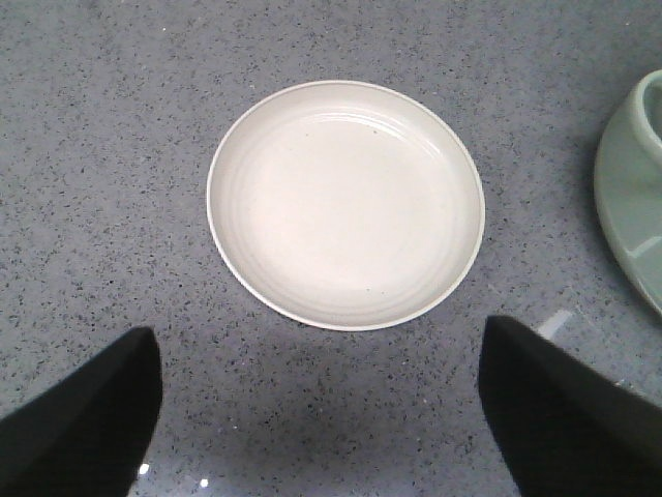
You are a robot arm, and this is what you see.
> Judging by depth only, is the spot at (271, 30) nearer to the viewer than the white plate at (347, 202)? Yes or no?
No
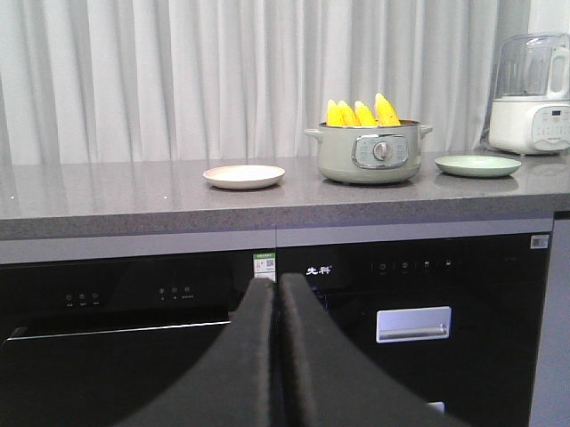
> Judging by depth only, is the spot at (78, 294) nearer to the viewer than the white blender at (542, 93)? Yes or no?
Yes
